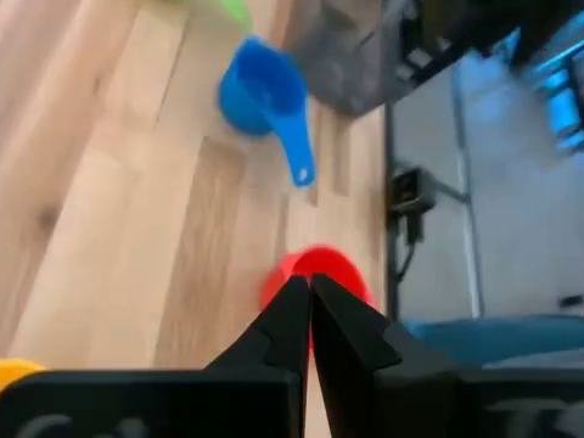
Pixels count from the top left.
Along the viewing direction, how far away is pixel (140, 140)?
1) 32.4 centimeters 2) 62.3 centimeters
1
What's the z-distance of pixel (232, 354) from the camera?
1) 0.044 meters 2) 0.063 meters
2
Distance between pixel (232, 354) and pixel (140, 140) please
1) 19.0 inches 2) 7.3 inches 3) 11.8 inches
3
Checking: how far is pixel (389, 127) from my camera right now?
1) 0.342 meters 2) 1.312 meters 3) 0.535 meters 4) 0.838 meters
3
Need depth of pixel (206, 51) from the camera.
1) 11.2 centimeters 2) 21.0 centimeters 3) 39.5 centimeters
3
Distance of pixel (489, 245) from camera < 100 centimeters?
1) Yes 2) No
2
